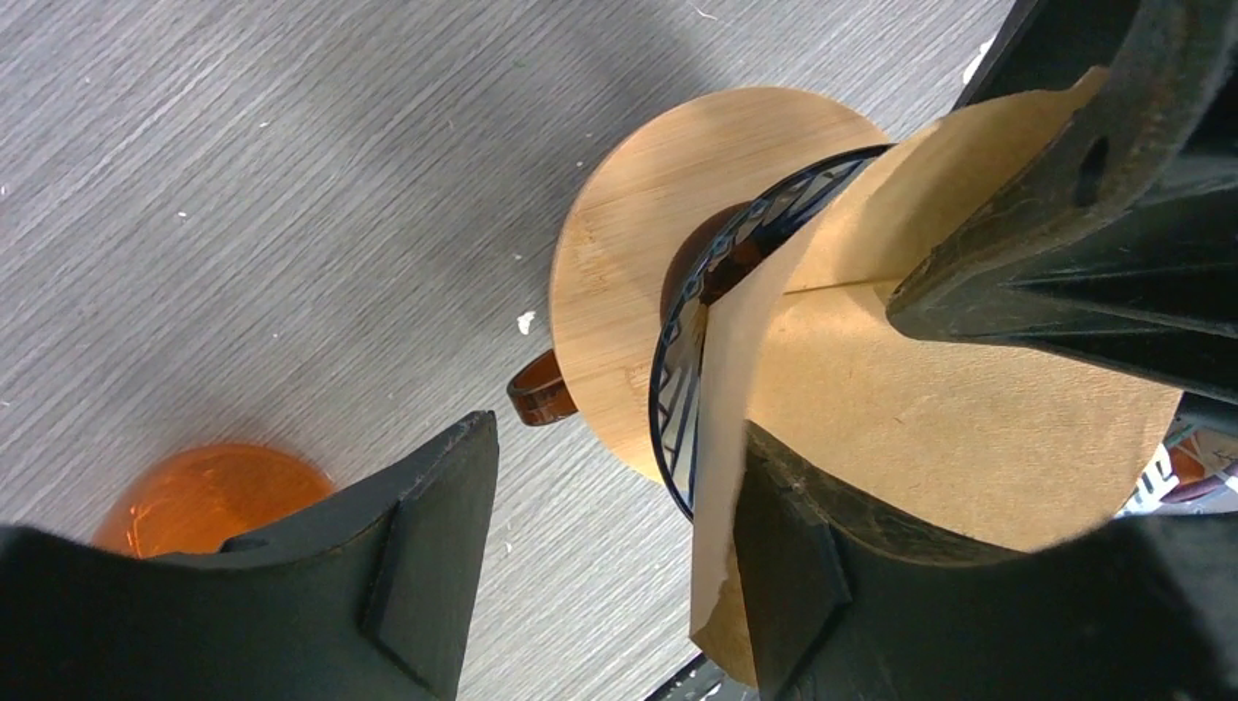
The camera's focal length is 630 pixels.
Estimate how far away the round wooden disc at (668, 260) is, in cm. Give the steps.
Physical span ≈ 10.2 cm
Endpoints: (574, 400), (785, 88)
Span in pixels = √((785 − 574)² + (400 − 88)²) = 377 px
Distance = focal length × physical span ÷ span in pixels = 630 × 10.2 ÷ 377 = 17.0 cm
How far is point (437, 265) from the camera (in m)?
0.252
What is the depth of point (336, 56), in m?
0.227
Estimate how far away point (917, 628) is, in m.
0.055
